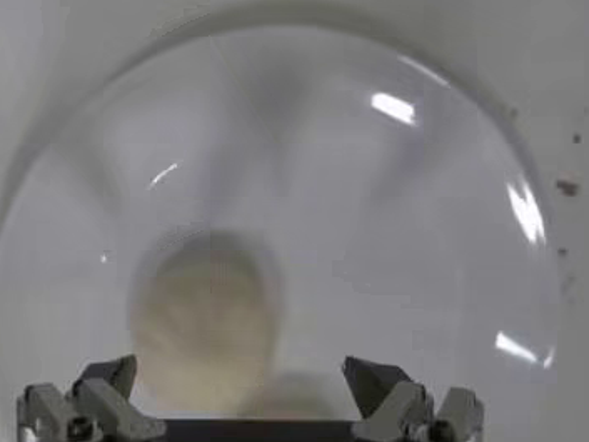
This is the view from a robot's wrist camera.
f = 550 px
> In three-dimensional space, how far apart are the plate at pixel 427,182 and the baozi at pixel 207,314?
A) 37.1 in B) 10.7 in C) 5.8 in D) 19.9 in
C
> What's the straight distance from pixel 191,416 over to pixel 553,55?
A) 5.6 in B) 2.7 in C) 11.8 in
C
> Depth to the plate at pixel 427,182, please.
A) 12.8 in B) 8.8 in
A
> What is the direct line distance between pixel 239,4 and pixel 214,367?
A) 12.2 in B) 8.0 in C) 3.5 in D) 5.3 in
B
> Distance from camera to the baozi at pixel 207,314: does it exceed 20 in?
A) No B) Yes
A
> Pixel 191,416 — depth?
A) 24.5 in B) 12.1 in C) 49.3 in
B
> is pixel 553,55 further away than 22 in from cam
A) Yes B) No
B
